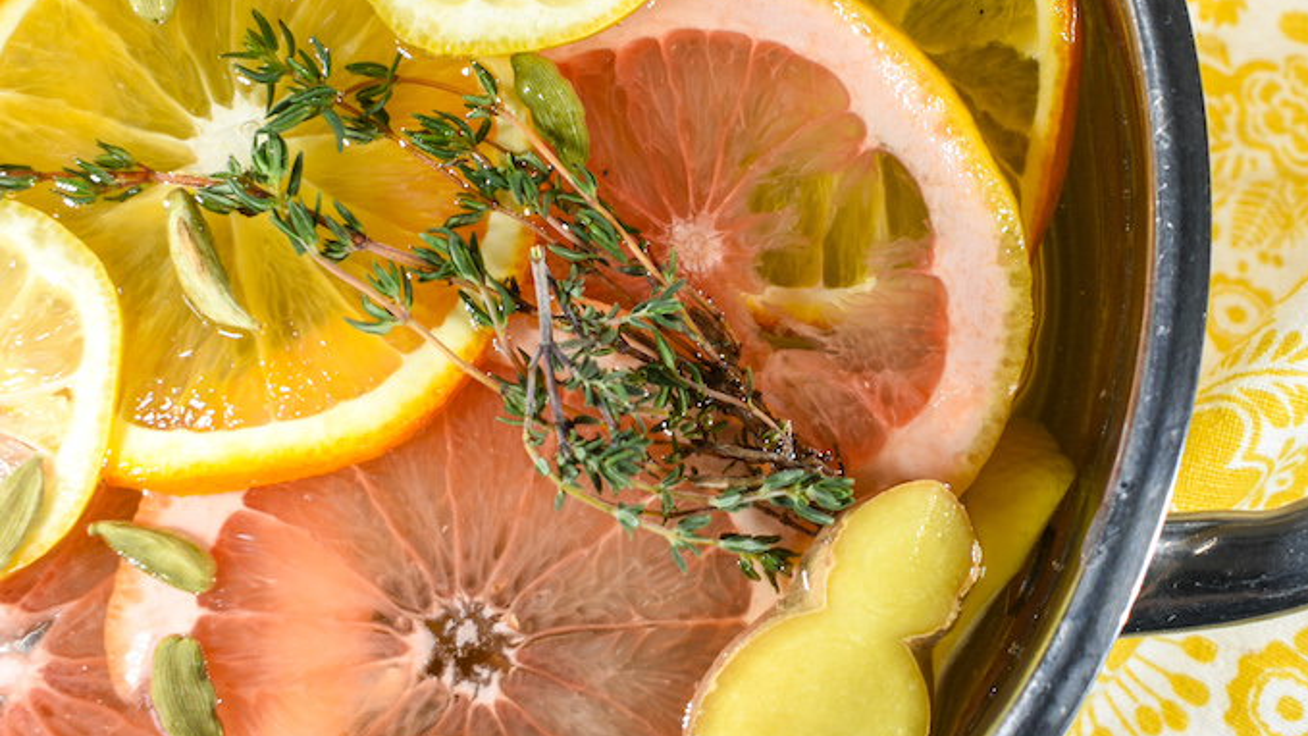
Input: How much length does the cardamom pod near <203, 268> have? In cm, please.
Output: 2.0 centimeters
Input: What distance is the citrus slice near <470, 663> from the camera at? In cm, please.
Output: 30.0 centimeters
